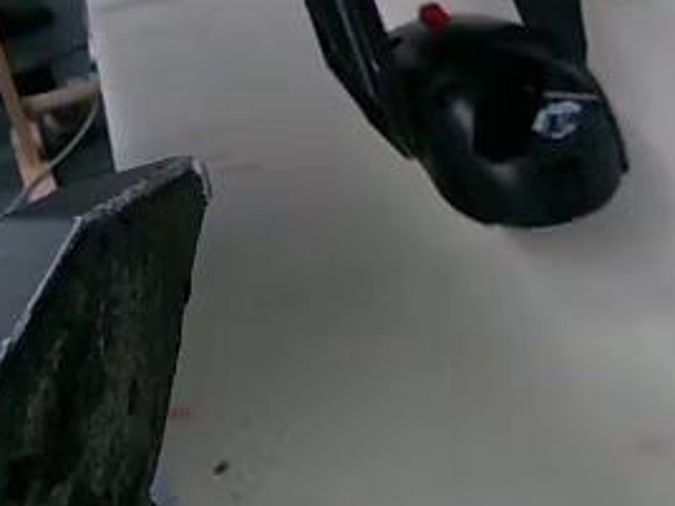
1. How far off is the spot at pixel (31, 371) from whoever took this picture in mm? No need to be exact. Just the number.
68
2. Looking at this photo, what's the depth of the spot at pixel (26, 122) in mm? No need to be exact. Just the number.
1468
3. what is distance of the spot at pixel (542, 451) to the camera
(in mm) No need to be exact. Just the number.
270
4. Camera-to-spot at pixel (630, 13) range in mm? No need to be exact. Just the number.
424
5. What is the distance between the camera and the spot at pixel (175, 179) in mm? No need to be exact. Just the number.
97
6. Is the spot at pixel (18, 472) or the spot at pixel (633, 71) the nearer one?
spot at pixel (18, 472)
